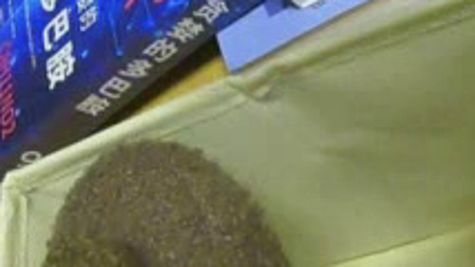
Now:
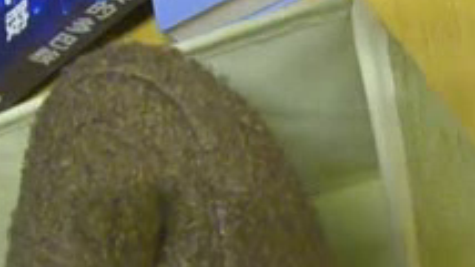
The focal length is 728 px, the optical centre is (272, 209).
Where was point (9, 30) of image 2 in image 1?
[52, 77]
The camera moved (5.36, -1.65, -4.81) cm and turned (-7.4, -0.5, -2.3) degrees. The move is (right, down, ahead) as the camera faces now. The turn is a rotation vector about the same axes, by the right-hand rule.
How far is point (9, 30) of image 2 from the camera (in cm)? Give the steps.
Same point in image 1: (52, 77)
Lens distortion: too large to triangulate
Depth ≈ 48.0 cm
